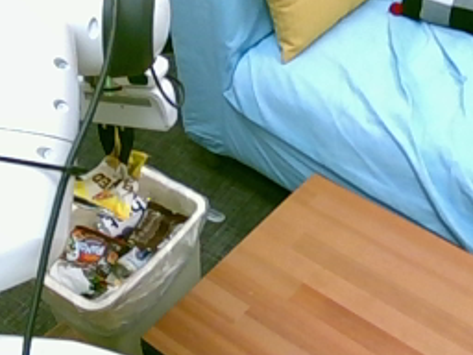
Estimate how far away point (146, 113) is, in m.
1.133
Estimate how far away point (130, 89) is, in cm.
110.4
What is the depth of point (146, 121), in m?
1.140
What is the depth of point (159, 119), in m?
1.132
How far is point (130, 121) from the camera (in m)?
1.148
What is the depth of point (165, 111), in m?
1.118
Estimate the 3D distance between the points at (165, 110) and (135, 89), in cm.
5.4
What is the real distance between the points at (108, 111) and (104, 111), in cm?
0.6
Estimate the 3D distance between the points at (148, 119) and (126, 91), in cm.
5.7
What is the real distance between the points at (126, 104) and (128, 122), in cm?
3.2
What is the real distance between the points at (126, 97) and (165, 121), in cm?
7.1
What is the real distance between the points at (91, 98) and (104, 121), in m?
0.040
